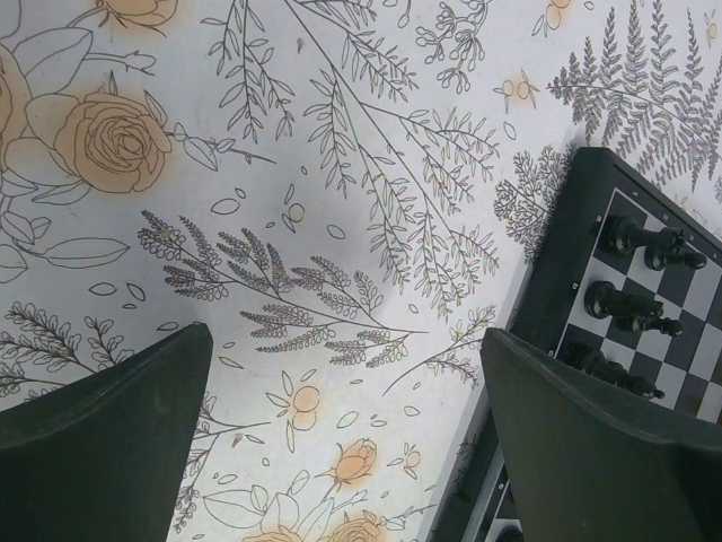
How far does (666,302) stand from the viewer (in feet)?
0.86

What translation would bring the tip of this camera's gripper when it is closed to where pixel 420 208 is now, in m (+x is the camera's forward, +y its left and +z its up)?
(0.037, -0.027, 0.044)

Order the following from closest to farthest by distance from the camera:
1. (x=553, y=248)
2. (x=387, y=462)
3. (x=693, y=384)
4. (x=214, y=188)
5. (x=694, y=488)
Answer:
(x=694, y=488) < (x=214, y=188) < (x=387, y=462) < (x=553, y=248) < (x=693, y=384)

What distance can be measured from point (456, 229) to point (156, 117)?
11.7cm

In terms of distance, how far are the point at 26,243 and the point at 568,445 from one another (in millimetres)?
136

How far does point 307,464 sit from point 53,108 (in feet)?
0.46

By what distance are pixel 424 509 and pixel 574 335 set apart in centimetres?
10.4

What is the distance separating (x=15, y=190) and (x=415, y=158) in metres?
0.12

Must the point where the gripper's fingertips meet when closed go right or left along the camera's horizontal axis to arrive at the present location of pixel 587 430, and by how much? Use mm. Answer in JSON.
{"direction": "right", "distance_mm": 44}

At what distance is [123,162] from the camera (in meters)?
0.13

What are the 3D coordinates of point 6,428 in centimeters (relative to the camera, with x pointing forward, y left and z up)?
(7.2, 5.4, -2.4)

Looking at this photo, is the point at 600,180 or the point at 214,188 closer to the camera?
the point at 214,188

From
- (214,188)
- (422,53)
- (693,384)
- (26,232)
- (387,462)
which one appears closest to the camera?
(26,232)

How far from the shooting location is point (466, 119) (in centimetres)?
19.0

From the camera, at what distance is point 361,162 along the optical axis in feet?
0.56

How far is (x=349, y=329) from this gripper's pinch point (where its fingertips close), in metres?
0.03

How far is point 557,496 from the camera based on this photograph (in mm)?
95

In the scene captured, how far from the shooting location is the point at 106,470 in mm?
86

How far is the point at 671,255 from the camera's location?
0.23 meters

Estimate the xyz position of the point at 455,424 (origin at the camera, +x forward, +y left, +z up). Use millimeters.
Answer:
(217, -42, -69)

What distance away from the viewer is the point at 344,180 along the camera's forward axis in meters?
0.17

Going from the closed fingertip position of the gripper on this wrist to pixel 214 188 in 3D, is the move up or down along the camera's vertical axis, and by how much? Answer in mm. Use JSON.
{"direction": "up", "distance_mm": 45}

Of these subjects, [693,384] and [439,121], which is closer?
[439,121]

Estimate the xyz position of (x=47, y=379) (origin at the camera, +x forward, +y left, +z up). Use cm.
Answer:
(13.1, 8.7, -3.0)

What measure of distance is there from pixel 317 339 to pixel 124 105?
95 mm

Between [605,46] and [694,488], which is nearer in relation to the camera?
[694,488]

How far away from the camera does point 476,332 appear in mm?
214
